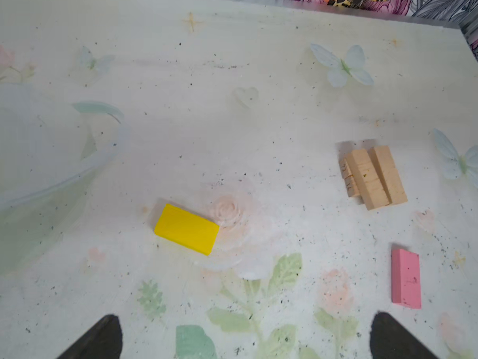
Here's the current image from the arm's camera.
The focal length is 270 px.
the pink bar horizontal side vs hand	right
the yellow cube at <182, 226> lateral displacement (mm)	left 64
the pink bar camera distance (mm)	323
camera depth of the yellow cube at <182, 226> (mm)	274
